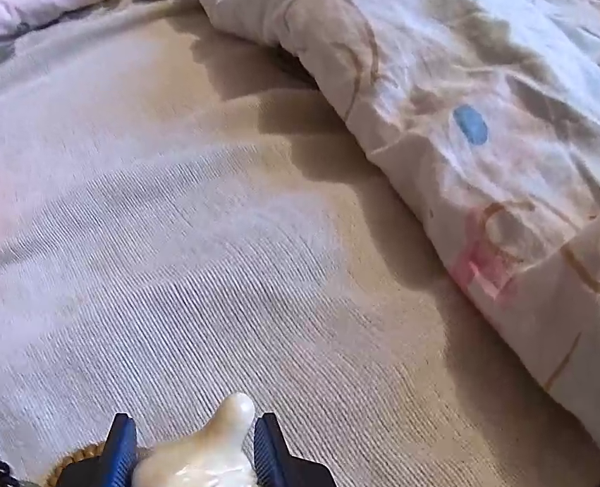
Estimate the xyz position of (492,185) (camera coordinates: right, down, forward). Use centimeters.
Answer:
(8.5, -2.7, 17.7)

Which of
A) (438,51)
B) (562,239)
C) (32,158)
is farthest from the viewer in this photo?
(32,158)

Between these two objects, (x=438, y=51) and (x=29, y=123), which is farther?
(x=29, y=123)

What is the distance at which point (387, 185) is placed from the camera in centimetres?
23.7

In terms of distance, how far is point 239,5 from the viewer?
0.342 meters

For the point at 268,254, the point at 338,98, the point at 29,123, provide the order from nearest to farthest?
the point at 268,254
the point at 338,98
the point at 29,123

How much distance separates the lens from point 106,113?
33.0 centimetres

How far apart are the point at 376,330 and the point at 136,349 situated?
104 mm

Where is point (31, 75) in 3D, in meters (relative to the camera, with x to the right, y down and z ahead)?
(-0.301, -0.217, 0.425)

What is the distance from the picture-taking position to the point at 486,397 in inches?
6.37

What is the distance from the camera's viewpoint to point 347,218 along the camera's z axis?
0.220 meters

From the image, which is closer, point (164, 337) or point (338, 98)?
point (164, 337)

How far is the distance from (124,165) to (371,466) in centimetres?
22.1

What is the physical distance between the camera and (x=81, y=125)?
0.322 metres

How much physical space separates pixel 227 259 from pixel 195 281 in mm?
18

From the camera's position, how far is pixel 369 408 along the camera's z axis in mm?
161

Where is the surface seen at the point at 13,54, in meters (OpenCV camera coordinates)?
(-0.369, -0.285, 0.472)

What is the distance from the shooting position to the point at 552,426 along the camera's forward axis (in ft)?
0.497

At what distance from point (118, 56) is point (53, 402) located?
39.0 centimetres

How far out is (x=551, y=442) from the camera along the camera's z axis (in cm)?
14.7

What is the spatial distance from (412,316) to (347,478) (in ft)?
0.244

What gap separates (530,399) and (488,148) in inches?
4.31

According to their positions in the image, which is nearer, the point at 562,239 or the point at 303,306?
the point at 562,239
